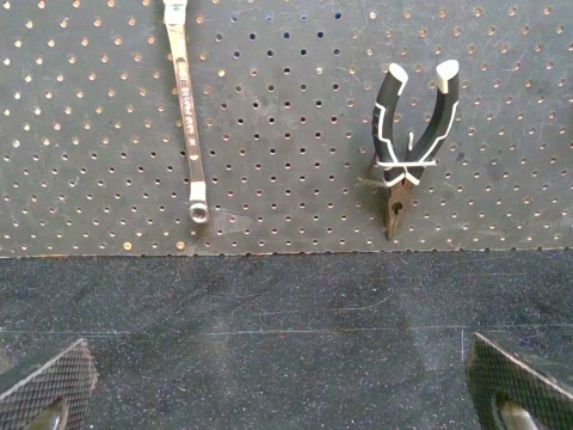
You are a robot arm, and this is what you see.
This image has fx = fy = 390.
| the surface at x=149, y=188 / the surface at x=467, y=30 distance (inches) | 11 |
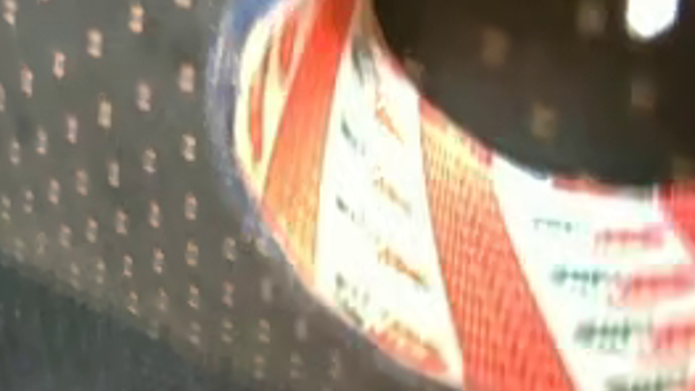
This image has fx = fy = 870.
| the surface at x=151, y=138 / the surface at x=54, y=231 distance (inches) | 3 |
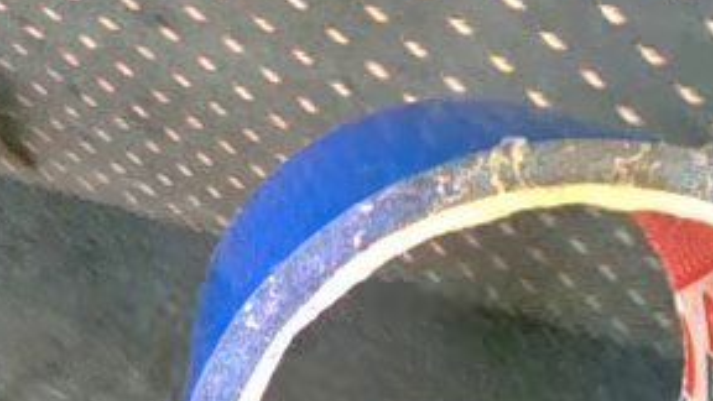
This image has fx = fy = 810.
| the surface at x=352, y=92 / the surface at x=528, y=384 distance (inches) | 6 |
